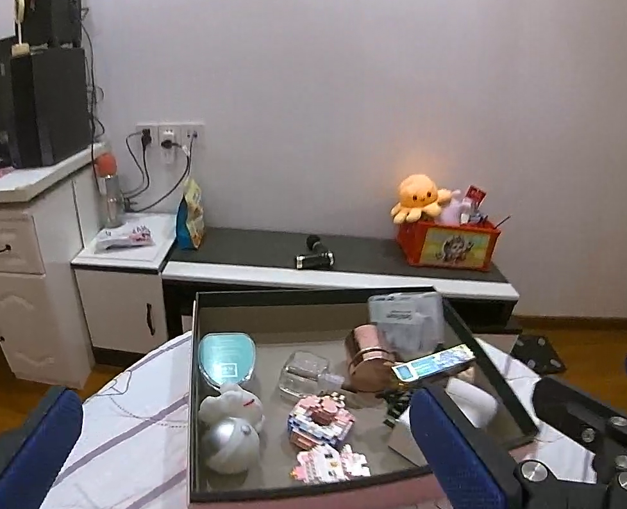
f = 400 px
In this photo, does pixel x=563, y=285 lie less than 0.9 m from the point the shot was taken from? no
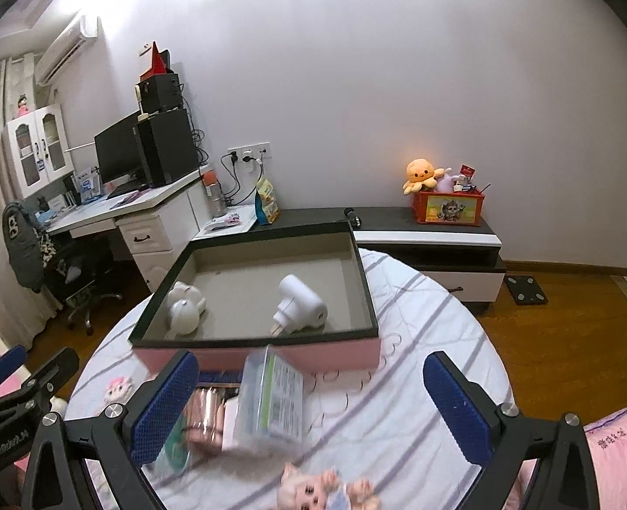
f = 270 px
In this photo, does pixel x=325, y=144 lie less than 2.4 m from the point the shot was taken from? yes
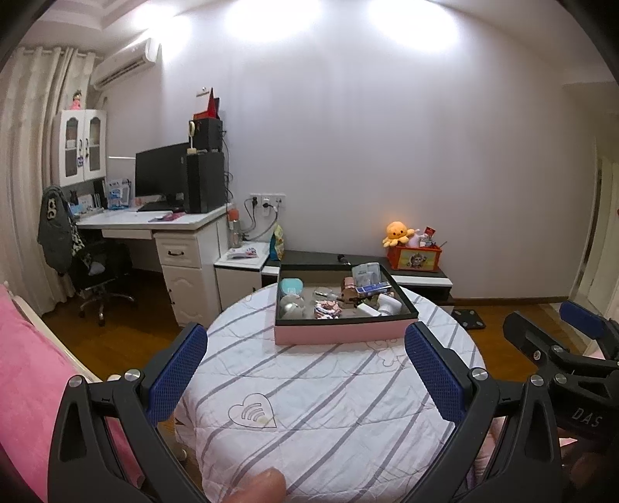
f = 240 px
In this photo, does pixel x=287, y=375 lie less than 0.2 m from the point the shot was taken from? no
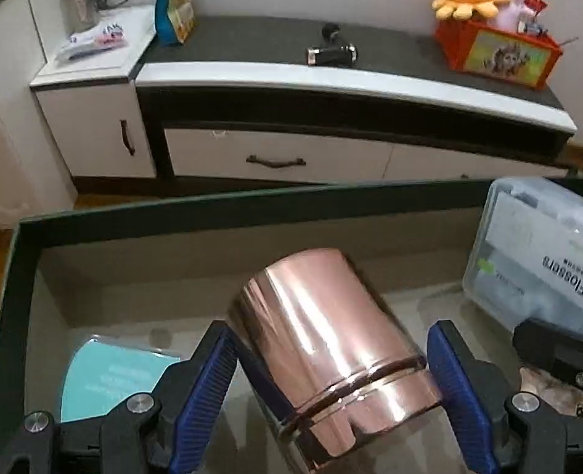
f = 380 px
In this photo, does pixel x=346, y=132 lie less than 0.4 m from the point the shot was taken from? no
